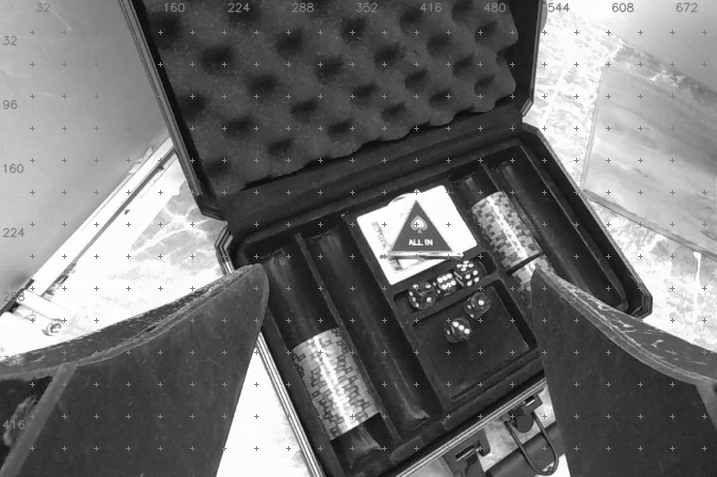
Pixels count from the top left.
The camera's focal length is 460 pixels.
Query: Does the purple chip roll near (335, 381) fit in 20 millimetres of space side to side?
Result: nope
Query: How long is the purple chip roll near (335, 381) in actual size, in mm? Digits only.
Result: 67
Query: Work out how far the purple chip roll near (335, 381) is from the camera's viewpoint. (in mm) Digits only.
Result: 319
